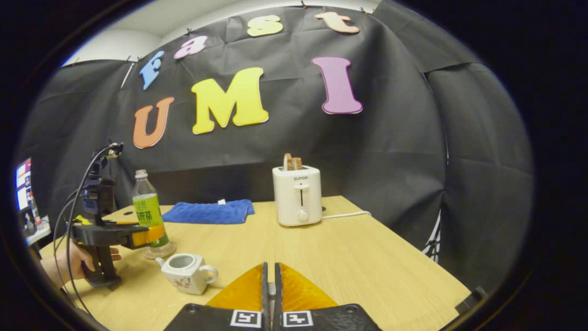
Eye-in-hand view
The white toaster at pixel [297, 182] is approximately 122 millimetres in width.
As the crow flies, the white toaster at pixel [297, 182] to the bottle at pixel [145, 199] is 356 millimetres.
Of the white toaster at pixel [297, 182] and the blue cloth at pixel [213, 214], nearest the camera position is the white toaster.
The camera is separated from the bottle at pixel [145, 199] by 283 millimetres.
